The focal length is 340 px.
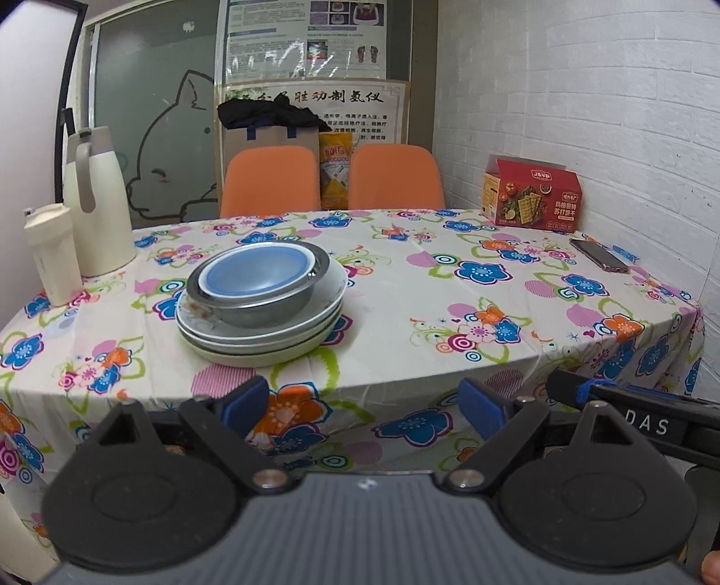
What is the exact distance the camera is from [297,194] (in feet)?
3.66

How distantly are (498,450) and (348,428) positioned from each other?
245 millimetres

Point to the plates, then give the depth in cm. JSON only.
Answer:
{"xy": [253, 347], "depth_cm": 26.4}

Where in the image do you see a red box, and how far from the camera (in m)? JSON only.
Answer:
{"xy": [531, 194], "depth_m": 0.691}

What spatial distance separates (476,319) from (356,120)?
4.803 ft

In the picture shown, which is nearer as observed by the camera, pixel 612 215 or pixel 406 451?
pixel 406 451

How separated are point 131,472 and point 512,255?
23.69 inches

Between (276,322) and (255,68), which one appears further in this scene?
(255,68)

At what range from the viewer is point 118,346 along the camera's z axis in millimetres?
288

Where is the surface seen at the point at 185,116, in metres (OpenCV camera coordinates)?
(-0.949, -0.925, 1.323)

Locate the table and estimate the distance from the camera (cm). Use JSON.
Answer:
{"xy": [495, 360], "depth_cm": 30.3}

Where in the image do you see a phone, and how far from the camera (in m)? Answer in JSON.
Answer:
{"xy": [599, 255], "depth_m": 0.565}

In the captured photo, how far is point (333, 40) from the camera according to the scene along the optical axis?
1.26 meters

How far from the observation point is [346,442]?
0.30 meters

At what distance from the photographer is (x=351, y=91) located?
1414 millimetres

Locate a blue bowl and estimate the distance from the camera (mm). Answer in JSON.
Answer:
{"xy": [257, 275], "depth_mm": 333}

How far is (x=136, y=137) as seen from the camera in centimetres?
129.5

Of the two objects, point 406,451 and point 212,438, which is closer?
point 212,438

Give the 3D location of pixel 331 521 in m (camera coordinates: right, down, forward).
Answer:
(-0.007, 0.038, 0.048)

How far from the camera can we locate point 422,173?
48.18 inches

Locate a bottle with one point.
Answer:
[52,257]

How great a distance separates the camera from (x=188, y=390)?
9.76 inches

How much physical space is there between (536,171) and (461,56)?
90.3cm
